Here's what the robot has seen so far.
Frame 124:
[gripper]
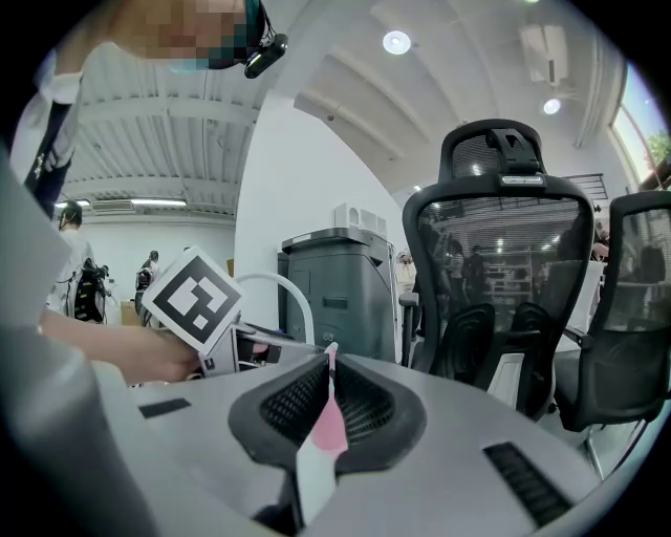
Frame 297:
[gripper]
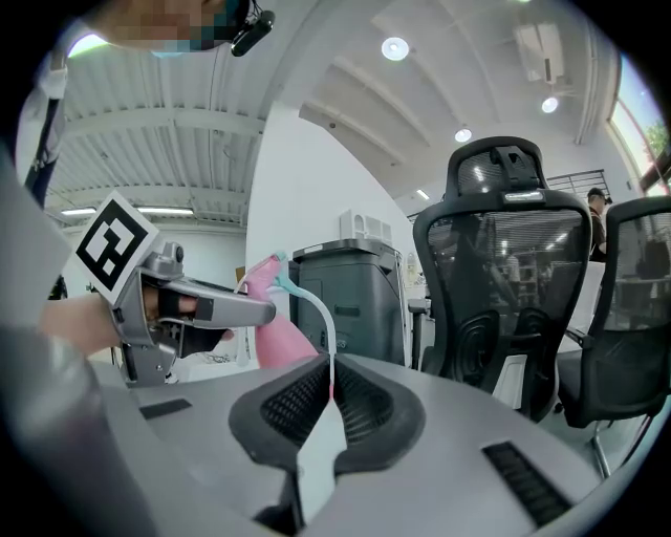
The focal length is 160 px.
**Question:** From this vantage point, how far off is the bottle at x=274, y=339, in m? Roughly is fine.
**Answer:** 0.14 m

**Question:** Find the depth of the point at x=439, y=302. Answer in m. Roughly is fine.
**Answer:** 0.37 m

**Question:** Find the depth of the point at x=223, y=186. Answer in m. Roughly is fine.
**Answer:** 2.13 m

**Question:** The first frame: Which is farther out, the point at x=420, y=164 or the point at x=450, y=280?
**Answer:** the point at x=420, y=164

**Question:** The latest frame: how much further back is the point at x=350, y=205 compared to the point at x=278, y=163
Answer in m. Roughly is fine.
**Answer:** 1.37 m

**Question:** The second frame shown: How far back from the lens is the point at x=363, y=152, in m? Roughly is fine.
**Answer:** 4.18 m

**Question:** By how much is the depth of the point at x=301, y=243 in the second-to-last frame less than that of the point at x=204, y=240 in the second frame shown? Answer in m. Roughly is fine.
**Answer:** 2.09 m

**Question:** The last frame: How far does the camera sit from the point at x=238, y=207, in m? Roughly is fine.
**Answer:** 2.67 m

